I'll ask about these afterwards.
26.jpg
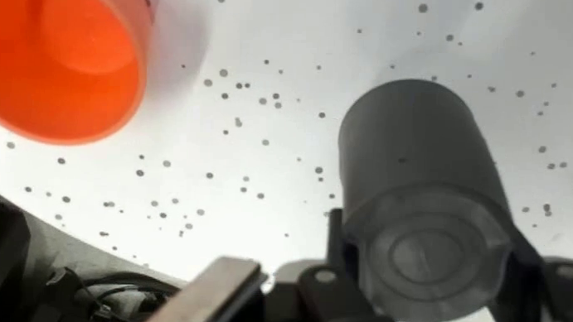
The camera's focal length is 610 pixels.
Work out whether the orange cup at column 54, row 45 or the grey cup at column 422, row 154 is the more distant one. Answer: Comparing the orange cup at column 54, row 45 with the grey cup at column 422, row 154, the object at greater depth is the orange cup.
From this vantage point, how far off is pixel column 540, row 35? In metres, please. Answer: Along the camera's viewing axis, pixel column 540, row 35 is 0.209 metres out.
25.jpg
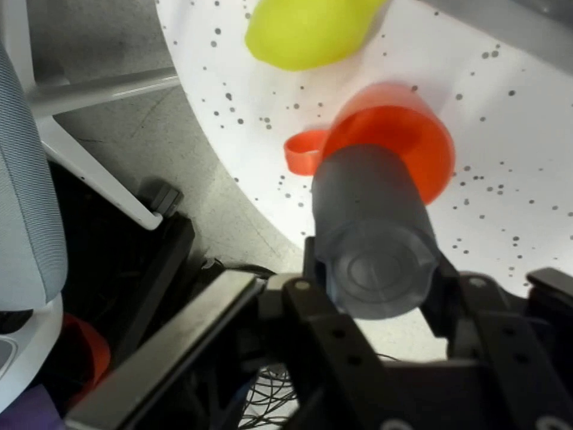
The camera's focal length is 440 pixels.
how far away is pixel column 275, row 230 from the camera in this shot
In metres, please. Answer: The picture puts pixel column 275, row 230 at a depth of 0.965 metres.
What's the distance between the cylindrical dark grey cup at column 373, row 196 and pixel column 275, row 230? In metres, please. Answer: Between the cylindrical dark grey cup at column 373, row 196 and pixel column 275, row 230, the distance is 0.815 metres.
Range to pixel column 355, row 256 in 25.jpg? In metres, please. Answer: The depth at pixel column 355, row 256 in 25.jpg is 0.145 metres.
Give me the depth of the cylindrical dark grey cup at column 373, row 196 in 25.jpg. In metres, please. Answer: The z-distance from the camera to the cylindrical dark grey cup at column 373, row 196 in 25.jpg is 0.153 metres.
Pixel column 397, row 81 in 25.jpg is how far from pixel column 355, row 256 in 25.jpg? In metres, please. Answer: Pixel column 355, row 256 in 25.jpg and pixel column 397, row 81 in 25.jpg are 0.102 metres apart.
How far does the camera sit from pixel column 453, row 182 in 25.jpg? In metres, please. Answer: The distance from the camera to pixel column 453, row 182 in 25.jpg is 0.230 metres.
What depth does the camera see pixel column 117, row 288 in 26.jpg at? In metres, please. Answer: Measured from the camera, pixel column 117, row 288 in 26.jpg is 0.994 metres away.
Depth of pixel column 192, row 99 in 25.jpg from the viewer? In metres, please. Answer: The distance from the camera to pixel column 192, row 99 in 25.jpg is 0.230 metres.
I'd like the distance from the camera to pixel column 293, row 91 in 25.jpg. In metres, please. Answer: Pixel column 293, row 91 in 25.jpg sits 0.218 metres from the camera.
